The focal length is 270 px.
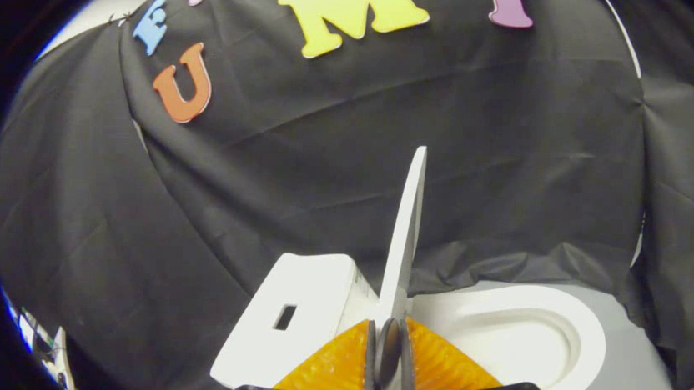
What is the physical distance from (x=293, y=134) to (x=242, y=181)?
0.373 metres

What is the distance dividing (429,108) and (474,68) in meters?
0.221

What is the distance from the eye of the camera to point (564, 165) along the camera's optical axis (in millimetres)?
736

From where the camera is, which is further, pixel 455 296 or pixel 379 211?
pixel 379 211

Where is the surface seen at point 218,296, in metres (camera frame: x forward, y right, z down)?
(1.213, -0.706, 0.585)

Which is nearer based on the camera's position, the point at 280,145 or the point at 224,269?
the point at 280,145

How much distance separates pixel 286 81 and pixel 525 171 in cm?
94.7

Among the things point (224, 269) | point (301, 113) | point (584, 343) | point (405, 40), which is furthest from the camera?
point (224, 269)

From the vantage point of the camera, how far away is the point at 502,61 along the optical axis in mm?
648

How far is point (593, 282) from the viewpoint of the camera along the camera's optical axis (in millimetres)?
695

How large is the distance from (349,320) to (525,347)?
0.417 metres

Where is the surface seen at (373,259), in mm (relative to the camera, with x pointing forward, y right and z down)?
(1231, 119, 348)

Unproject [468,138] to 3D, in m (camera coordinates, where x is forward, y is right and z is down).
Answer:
(0.829, 0.402, -0.228)

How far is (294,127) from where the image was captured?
0.973 m

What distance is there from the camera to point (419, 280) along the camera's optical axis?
121.0cm

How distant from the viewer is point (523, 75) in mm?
650

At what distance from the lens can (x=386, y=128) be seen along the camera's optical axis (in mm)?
885

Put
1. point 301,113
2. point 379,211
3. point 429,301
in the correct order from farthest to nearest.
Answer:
point 379,211 → point 301,113 → point 429,301

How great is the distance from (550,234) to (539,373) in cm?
76.8

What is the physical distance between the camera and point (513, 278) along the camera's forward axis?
1.005 meters

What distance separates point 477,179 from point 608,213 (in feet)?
1.929

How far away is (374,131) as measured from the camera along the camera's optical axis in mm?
902
